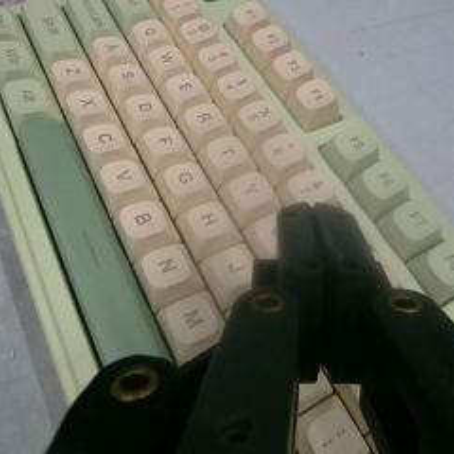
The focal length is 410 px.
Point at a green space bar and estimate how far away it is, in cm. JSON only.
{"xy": [114, 311], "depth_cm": 11.9}
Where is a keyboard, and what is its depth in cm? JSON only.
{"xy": [167, 122], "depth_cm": 15.9}
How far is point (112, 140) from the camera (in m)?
0.15
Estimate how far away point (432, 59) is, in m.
0.27
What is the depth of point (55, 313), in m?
0.12
